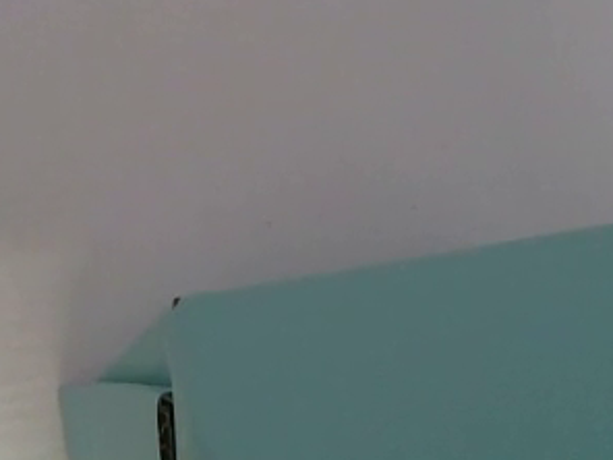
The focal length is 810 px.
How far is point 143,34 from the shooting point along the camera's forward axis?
0.192 meters

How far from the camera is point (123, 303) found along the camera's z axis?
188 mm

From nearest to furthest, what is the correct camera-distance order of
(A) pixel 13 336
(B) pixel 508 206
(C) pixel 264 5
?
(A) pixel 13 336, (C) pixel 264 5, (B) pixel 508 206

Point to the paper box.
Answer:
(500, 390)

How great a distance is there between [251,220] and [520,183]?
79mm

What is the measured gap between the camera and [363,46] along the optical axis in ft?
0.707

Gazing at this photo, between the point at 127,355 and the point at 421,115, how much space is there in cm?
10.0

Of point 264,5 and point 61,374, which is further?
point 264,5

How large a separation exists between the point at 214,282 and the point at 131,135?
0.041 m

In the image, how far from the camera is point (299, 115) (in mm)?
207

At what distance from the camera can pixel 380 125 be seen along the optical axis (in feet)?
0.710

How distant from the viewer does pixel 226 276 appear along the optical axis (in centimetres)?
19.8

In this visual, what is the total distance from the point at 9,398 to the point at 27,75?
74mm

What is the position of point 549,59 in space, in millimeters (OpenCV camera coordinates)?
(67, -48, 239)

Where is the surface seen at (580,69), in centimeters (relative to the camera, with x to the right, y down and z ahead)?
(7.6, -4.5, 24.3)

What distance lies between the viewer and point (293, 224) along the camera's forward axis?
0.206m

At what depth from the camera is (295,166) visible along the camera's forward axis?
0.207 m

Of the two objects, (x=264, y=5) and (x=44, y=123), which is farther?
(x=264, y=5)
